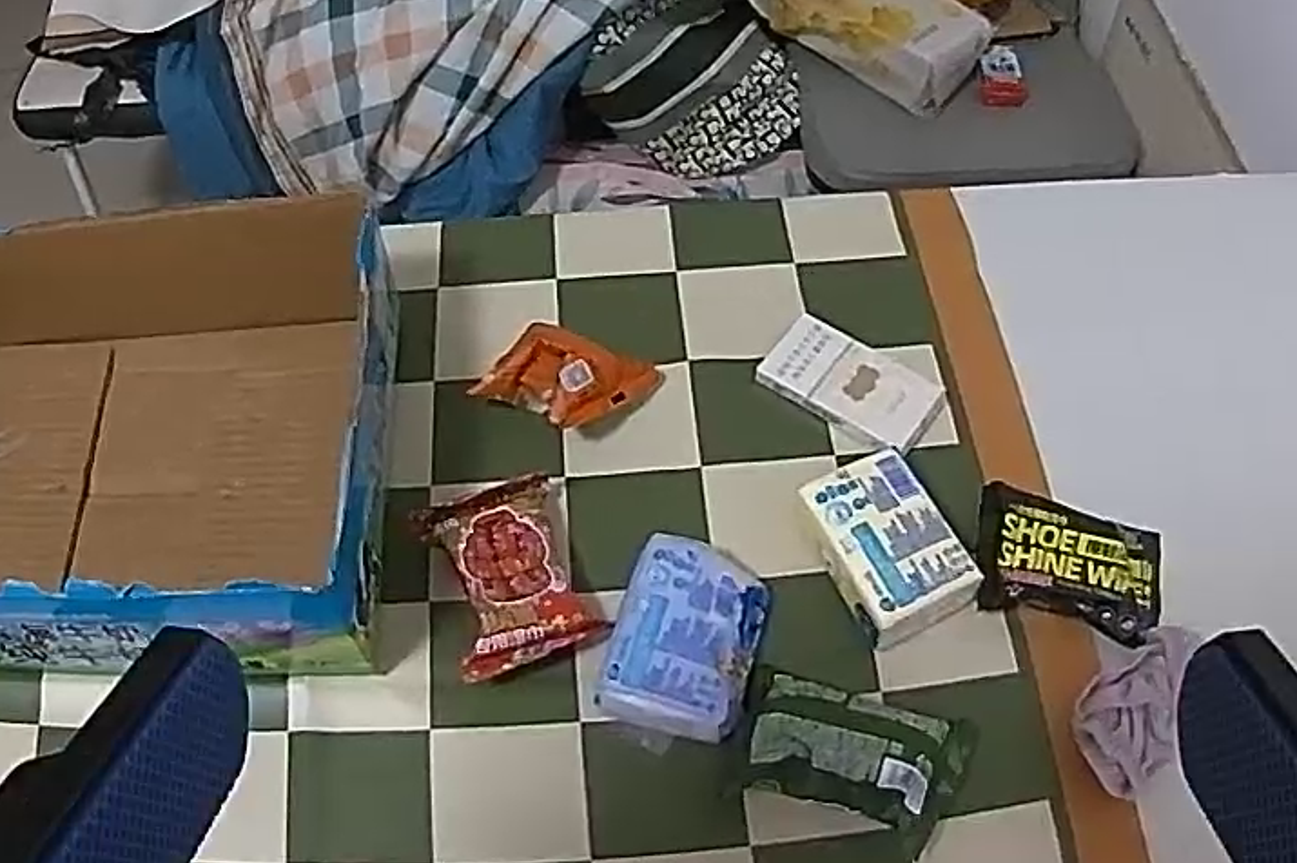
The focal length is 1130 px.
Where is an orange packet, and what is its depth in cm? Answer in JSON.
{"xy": [568, 379], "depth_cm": 67.9}
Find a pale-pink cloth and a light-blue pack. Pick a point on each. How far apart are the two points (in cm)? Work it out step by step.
Pale-pink cloth: pixel (1131, 711), depth ≈ 56.5 cm
Light-blue pack: pixel (686, 633), depth ≈ 54.8 cm
Difference in the image plane ≈ 25.2 cm
Depth difference = 56.5 − 54.8 = 1.7 cm
Distance = √(difference in the image plane² + depth difference²) = √(25.2² + 1.7²) = 25.3 cm
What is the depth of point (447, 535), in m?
0.614
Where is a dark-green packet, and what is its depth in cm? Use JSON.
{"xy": [853, 756], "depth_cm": 51.5}
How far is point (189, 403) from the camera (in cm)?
66.6
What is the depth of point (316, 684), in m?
0.572
